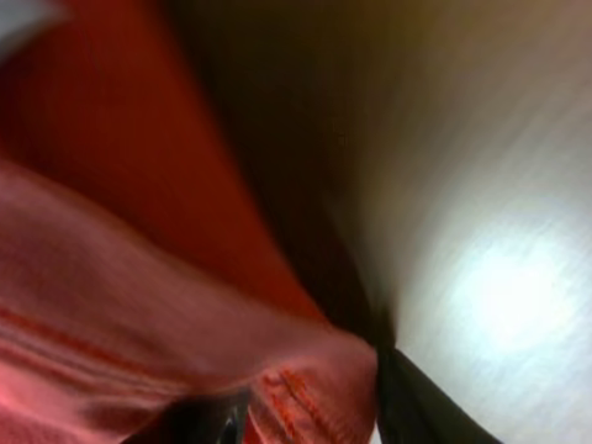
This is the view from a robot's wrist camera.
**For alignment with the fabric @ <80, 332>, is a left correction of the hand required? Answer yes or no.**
yes

